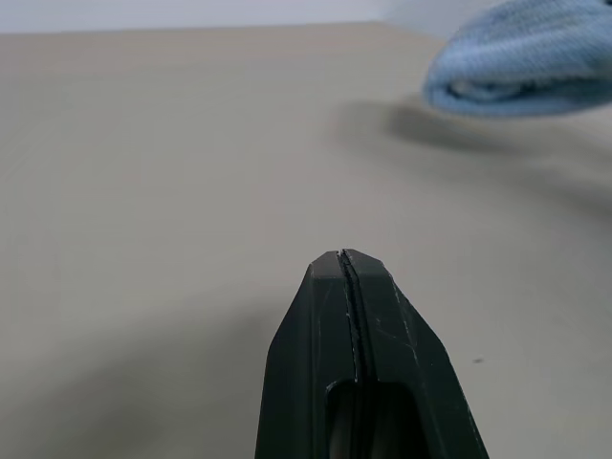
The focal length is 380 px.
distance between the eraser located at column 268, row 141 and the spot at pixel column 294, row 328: Not in the image.
closer to viewer the spot at pixel column 540, row 54 vs the spot at pixel column 322, row 302: The spot at pixel column 322, row 302.
range to the spot at pixel column 570, row 21: 8.4 in.
